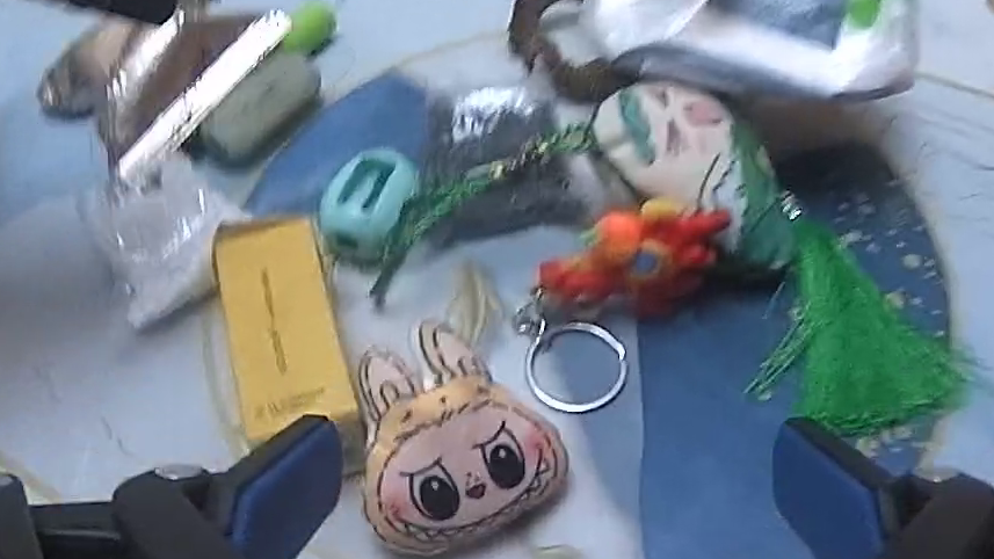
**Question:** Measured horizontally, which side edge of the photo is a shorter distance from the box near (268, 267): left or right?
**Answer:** left

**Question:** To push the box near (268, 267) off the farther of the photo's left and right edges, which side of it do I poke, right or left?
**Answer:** left

